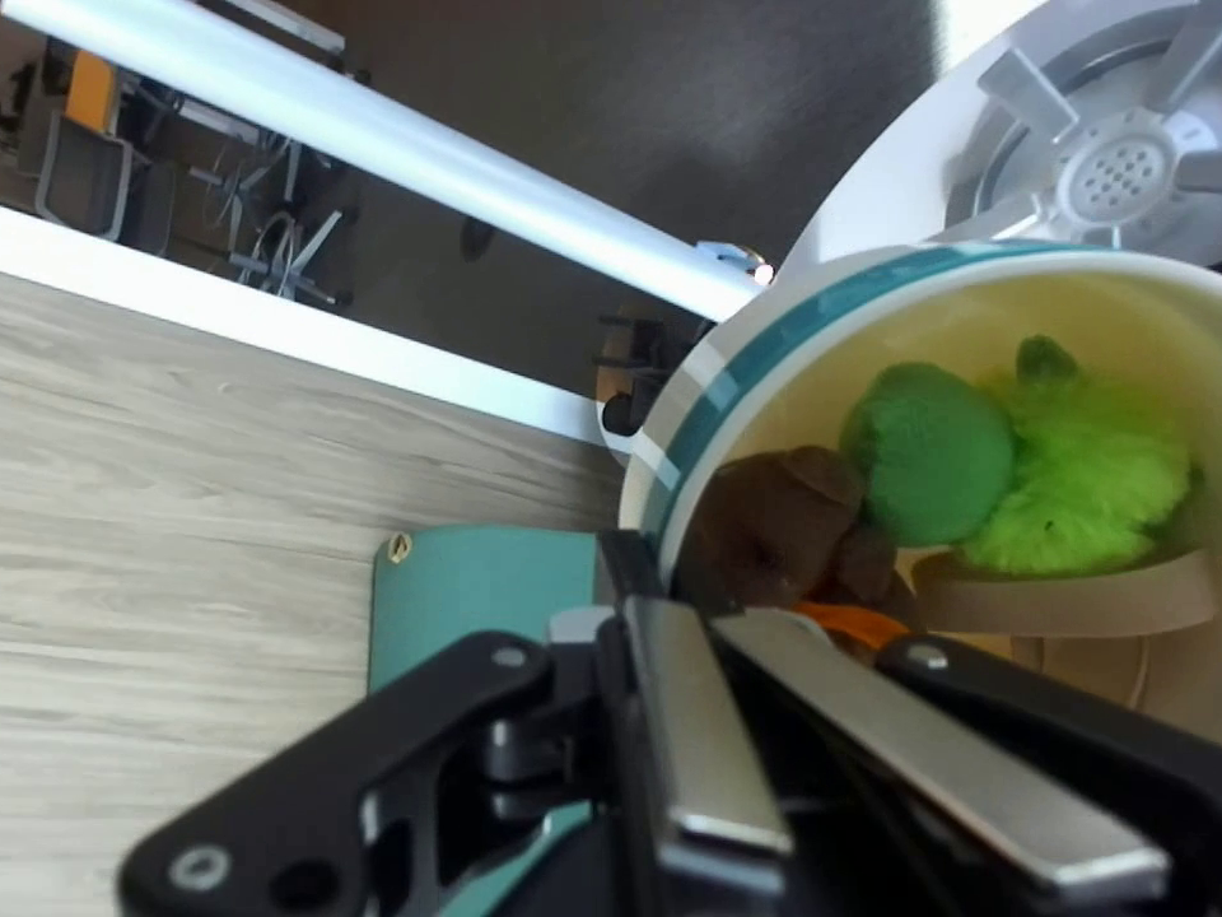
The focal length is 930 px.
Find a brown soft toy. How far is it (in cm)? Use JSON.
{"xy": [782, 536], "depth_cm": 17.4}
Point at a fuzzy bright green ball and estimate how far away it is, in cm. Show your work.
Pixel: (1105, 462)
Opposite edges: (1061, 575), (1104, 378)
Size in the image = √((1104 - 1061)² + (575 - 378)²) = 202 px
Physical size ≈ 3.7 cm
Depth = focal length × physical size / size in the image = 930 × 3.7 / 202 = 17.0 cm
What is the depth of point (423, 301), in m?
3.362
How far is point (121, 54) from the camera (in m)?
0.276
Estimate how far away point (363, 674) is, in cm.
146.5
